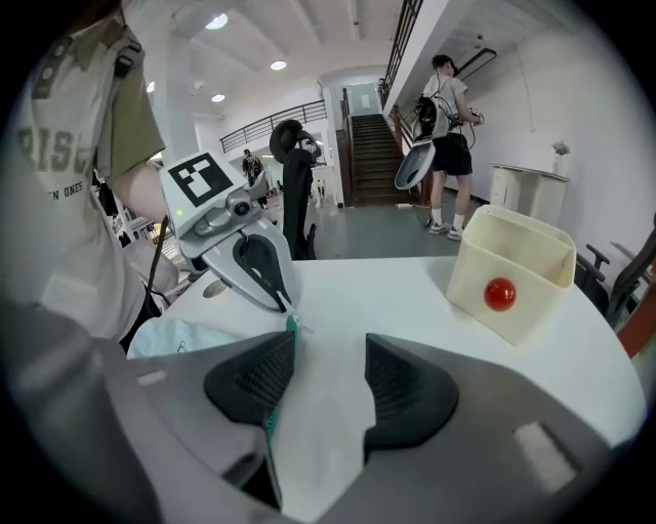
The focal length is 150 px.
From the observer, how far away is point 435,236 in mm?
1437

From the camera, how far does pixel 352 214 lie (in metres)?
2.307

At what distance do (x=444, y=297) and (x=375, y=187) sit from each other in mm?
2969

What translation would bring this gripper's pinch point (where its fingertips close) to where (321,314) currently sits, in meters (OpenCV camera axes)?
(-0.007, 0.019, 0.080)

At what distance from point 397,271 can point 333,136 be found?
2.649 m

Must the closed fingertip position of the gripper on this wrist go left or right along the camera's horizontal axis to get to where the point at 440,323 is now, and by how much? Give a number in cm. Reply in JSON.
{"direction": "right", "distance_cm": 12.9}

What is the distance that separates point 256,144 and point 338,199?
5133mm

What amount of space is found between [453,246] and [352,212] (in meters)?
1.560

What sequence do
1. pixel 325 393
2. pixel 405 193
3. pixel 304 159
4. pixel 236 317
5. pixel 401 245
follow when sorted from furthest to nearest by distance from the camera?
1. pixel 405 193
2. pixel 401 245
3. pixel 304 159
4. pixel 236 317
5. pixel 325 393

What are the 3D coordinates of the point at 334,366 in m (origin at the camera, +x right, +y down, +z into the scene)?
(0.002, 0.104, 0.128)

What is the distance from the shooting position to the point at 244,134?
4.575 m

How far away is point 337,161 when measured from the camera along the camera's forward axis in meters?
2.266

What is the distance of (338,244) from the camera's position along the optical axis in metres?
1.595

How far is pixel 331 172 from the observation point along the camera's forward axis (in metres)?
2.544

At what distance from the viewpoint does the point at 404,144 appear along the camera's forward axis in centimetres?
321.3

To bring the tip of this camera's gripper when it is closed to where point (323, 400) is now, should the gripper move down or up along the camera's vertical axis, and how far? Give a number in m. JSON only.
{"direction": "down", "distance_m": 0.068}

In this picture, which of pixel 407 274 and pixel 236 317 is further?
pixel 407 274

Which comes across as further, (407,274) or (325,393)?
(407,274)

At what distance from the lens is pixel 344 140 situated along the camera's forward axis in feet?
6.775

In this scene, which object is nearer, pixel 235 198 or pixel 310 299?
pixel 235 198

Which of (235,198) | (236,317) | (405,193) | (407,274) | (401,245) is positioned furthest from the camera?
(405,193)

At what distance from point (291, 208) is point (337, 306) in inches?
13.84

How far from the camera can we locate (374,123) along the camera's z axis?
12.954 ft

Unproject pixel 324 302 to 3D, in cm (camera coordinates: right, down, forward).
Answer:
(-1.0, 6.1, 20.3)

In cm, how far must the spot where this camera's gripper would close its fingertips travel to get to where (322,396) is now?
6.7

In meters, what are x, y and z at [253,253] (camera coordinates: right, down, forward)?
(-0.102, -0.006, 0.187)

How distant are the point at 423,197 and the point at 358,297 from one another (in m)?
2.759
